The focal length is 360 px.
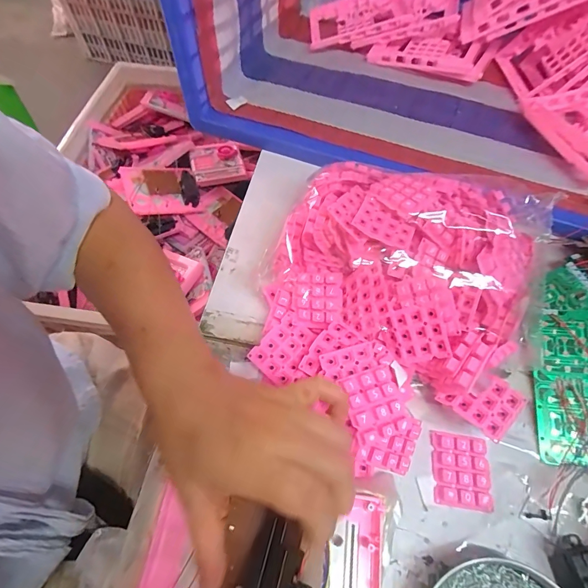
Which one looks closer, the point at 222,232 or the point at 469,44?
the point at 469,44

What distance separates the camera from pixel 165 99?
41.61 inches

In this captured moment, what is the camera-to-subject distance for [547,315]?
36.1cm

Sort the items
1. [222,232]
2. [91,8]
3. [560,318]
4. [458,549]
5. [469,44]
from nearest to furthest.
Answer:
[458,549] < [560,318] < [469,44] < [222,232] < [91,8]

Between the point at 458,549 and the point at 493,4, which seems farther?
the point at 493,4

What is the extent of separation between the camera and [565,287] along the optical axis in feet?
1.236

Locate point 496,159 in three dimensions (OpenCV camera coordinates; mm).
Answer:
(284, -189, 499)

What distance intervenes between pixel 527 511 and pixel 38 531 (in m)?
0.381

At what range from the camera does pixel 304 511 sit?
181mm

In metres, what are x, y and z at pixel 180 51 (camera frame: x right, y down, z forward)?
(-0.141, -0.301, 0.442)

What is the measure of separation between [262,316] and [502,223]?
249 millimetres

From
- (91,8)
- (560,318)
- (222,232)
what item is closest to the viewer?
(560,318)

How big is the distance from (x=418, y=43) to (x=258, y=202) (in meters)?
0.406

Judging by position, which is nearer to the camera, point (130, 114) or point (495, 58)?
point (495, 58)

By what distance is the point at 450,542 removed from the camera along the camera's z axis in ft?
0.965

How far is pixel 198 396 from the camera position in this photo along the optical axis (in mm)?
233

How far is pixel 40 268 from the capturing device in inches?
10.65

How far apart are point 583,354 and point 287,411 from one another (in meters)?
0.303

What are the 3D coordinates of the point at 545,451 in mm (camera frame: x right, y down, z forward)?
(231, 144, 327)

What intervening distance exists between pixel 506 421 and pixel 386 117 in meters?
0.436

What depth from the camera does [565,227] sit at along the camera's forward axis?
1.423 feet

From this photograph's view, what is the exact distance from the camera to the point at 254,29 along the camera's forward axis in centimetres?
57.1

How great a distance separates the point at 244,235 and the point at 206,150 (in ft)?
2.068
